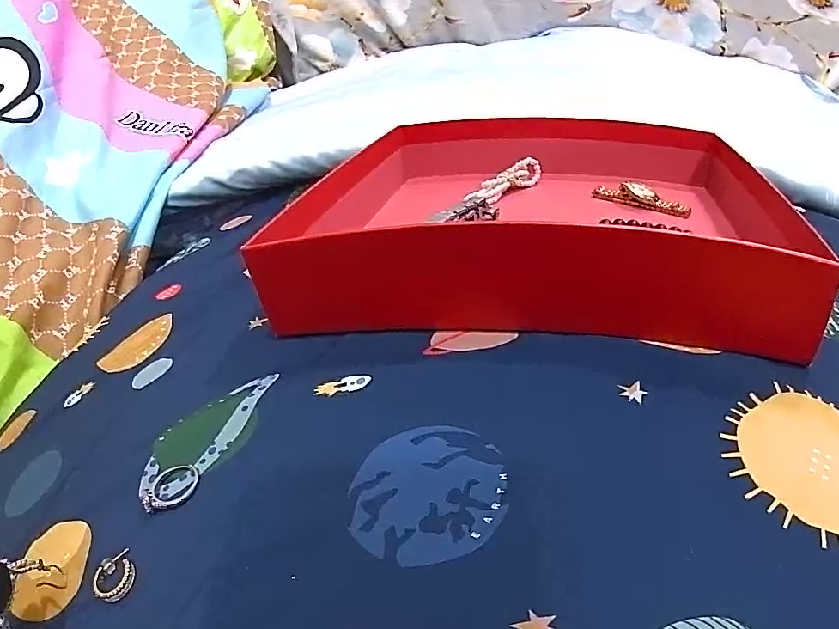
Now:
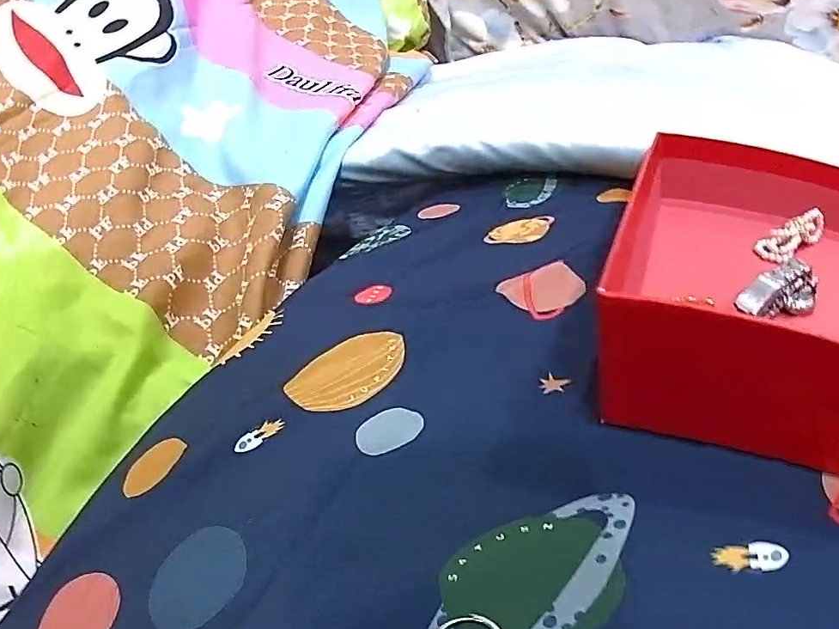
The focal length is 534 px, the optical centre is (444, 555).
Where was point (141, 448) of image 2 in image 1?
[8, 422]
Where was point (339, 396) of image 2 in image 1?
[129, 360]
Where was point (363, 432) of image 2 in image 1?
[137, 377]
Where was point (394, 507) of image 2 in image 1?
[144, 413]
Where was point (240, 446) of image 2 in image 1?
[67, 403]
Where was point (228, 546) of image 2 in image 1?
[52, 460]
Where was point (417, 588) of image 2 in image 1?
[146, 451]
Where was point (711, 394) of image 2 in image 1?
[328, 295]
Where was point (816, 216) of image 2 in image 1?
[529, 163]
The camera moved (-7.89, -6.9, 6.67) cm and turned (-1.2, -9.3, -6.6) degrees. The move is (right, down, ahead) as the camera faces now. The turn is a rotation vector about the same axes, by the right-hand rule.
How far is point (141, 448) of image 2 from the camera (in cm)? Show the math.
In image 1: (8, 422)
Lens distortion: too large to triangulate
Estimated depth ~ 21.9 cm
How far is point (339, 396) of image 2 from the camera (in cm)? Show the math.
In image 1: (129, 360)
Lens distortion: too large to triangulate
Estimated depth ~ 20.2 cm
